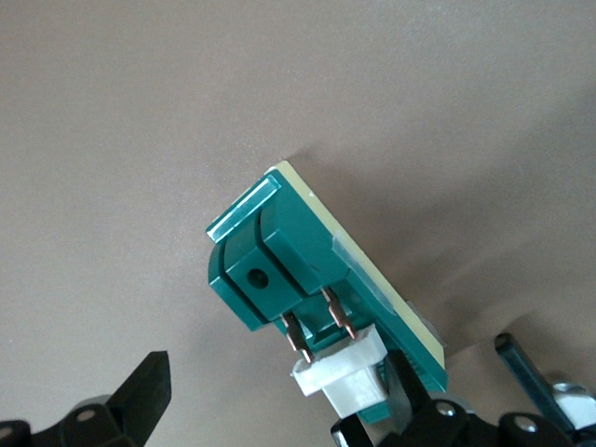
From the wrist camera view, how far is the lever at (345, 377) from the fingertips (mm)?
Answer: approx 37 mm
